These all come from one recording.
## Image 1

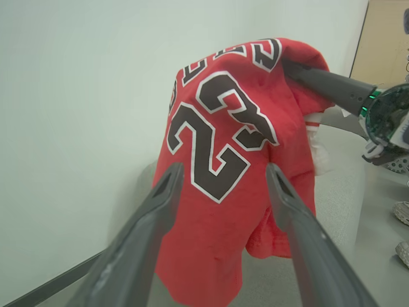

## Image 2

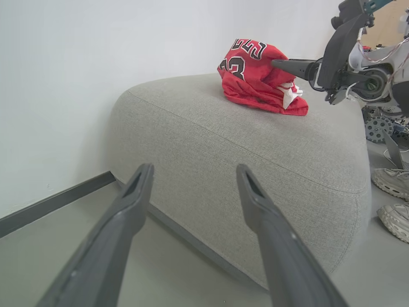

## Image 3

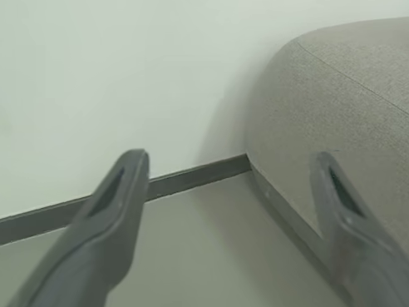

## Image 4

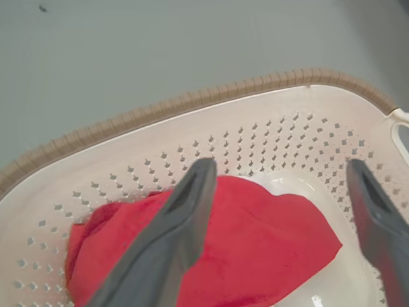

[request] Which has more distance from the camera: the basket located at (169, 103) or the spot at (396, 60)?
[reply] spot at (396, 60)
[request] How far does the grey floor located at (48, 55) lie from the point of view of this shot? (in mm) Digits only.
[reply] 424
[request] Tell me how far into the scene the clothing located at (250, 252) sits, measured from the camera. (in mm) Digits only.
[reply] 271
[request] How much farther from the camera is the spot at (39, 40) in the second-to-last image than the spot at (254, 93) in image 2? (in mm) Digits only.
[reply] 81
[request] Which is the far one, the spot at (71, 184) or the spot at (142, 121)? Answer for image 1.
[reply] spot at (142, 121)
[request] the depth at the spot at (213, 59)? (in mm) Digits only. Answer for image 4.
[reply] 423
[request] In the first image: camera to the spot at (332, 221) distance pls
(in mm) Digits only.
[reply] 386
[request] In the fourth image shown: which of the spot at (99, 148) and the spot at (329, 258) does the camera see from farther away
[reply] spot at (329, 258)
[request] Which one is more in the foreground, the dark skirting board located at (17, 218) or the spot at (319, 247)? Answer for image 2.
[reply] spot at (319, 247)
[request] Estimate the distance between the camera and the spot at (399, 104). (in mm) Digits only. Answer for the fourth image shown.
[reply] 397
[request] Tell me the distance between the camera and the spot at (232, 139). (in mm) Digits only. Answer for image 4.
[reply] 275
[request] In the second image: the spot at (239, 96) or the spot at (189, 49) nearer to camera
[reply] spot at (239, 96)
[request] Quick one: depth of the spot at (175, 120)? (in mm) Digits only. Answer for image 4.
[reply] 233
